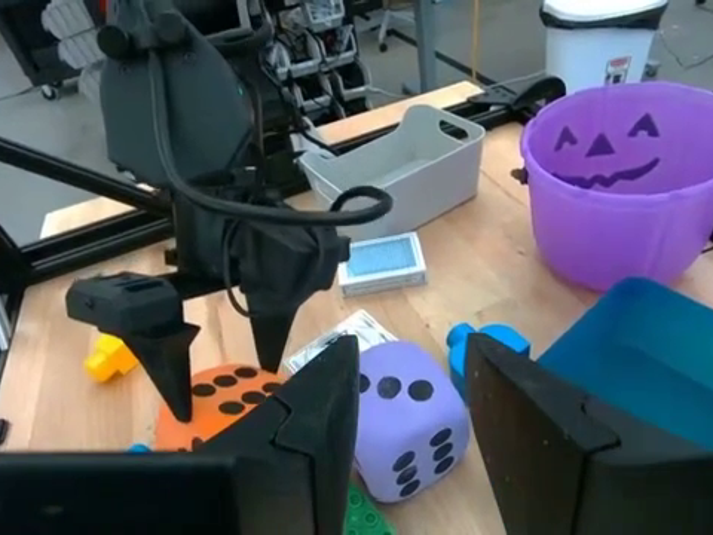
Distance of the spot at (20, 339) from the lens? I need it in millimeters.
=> about 539 millimeters
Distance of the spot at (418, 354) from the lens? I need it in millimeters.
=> about 336 millimeters
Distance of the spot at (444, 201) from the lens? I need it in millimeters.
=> about 563 millimeters
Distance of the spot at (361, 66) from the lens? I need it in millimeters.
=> about 2216 millimeters
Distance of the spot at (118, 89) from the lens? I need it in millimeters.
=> about 208 millimeters
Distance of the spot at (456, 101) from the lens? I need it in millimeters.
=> about 788 millimeters
